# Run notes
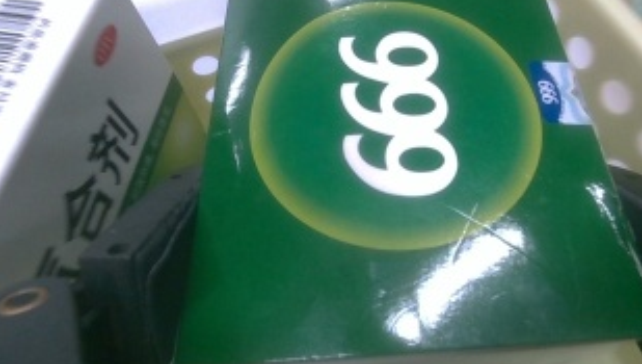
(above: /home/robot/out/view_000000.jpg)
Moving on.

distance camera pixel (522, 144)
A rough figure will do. 3 in.
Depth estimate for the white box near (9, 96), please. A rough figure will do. 3 in.
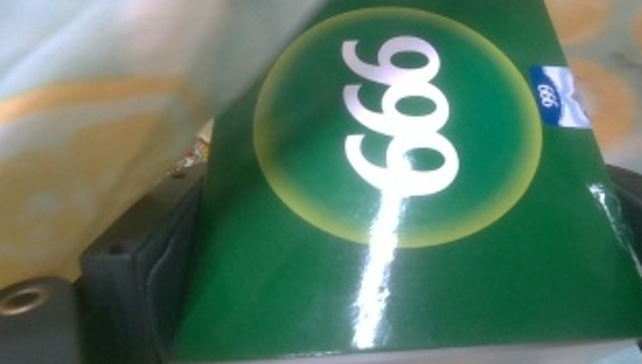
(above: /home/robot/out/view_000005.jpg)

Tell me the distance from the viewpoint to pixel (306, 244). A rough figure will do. 3 in.
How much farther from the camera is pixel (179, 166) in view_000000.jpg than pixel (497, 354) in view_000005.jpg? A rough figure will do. 3 in.
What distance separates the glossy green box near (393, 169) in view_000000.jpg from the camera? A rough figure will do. 3 in.
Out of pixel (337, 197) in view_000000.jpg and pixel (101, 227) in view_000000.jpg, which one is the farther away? Pixel (101, 227) in view_000000.jpg.
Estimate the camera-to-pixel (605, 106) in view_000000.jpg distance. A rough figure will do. 4 in.
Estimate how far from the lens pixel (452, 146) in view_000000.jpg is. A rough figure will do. 3 in.
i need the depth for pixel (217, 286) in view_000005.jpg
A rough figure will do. 3 in.
